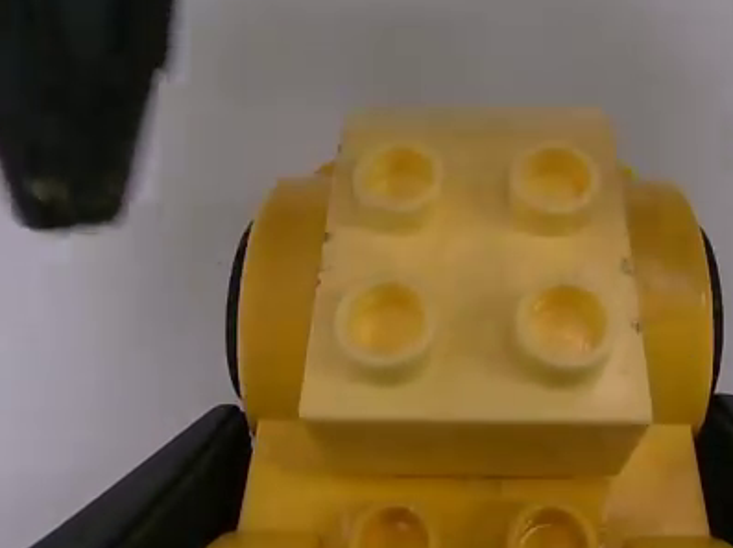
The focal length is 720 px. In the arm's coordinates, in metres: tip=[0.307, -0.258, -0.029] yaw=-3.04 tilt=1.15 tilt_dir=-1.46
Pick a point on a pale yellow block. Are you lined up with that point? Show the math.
Pale yellow block: pixel (473, 312)
Where the gripper would land, going straight down: (473, 441)
Offset right in the picture ≈ 0.001 m
Offset up in the picture ≈ 0.000 m
Picture right, in the arm's axes = (cos(yaw), sin(yaw)) = (cos(-3.04), sin(-3.04)) = (-0.995, -0.101)
Picture up, in the arm's axes = (-sin(yaw), cos(yaw)) = (0.101, -0.995)
Move = offset right × picture right + offset up × picture up = 0.001 × (-0.995, -0.101) + 0.000 × (0.101, -0.995) = (-0.001, 0.000) m
Goal = tip + move = (0.307, -0.258) + (-0.001, 0.000) = (0.306, -0.258) m
Distance to move = √((-0.001)² + 0.000²) = 0.001 m
Lined up (within 0.02 m)? 0.001 < 0.02, so yes
